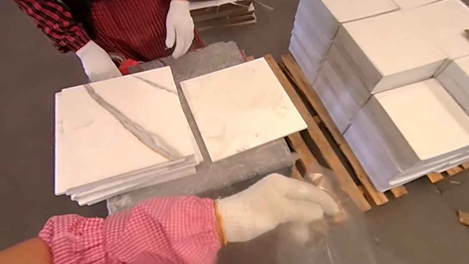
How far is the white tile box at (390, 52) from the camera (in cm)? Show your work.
Opposite edges: (334, 39), (446, 58)
Physical size ≈ 48.3 cm
Size in pixels = √((446 − 334)² + (58 − 39)²) = 114 px
Focal length ≈ 280 px
Depth = focal length × physical size ÷ size in pixels = 280 × 48.3 ÷ 114 = 118.6 cm
